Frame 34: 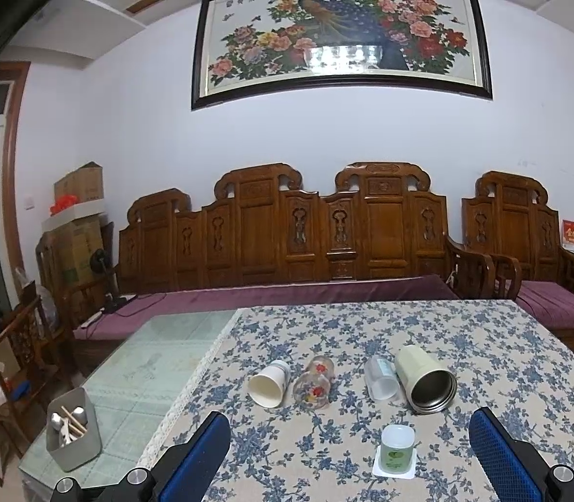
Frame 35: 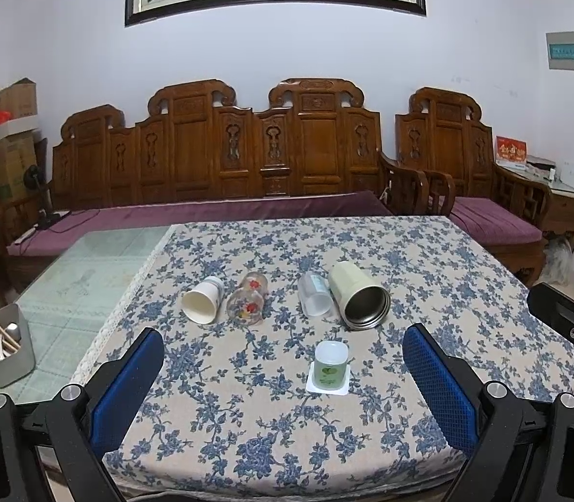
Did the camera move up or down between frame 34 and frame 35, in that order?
Down
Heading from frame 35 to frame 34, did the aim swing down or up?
Up
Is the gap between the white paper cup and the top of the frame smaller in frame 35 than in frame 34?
Yes
